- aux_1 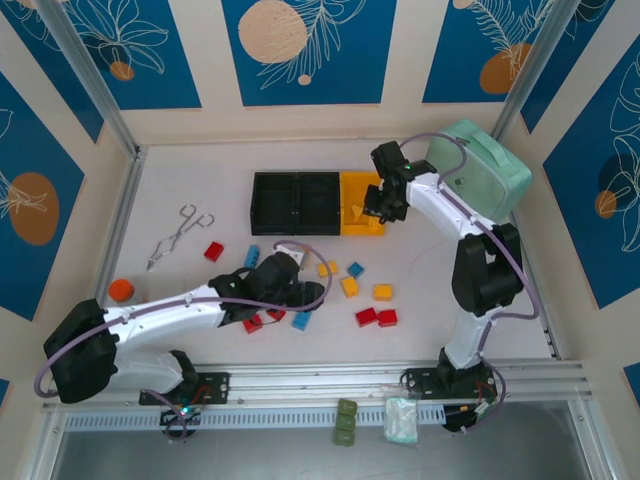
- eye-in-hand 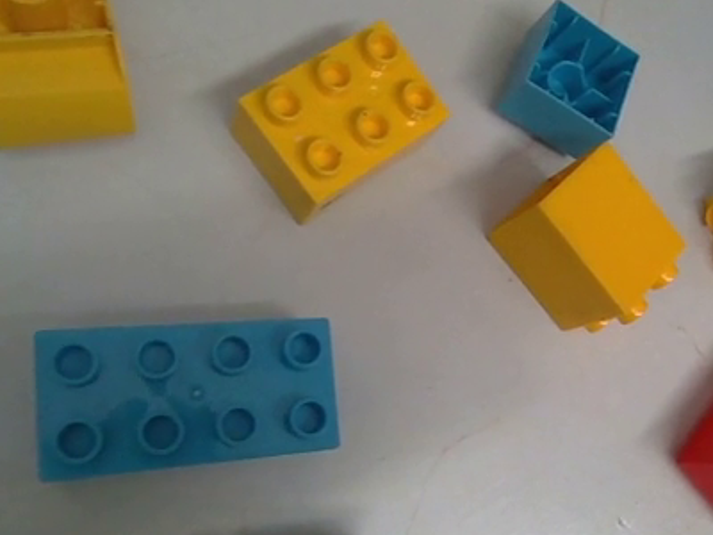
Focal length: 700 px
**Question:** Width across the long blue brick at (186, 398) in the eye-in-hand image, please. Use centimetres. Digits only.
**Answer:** 3.0

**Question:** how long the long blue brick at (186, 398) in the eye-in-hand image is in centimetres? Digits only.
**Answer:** 6.3

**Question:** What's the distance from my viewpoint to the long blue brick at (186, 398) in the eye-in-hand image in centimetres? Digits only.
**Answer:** 15.3

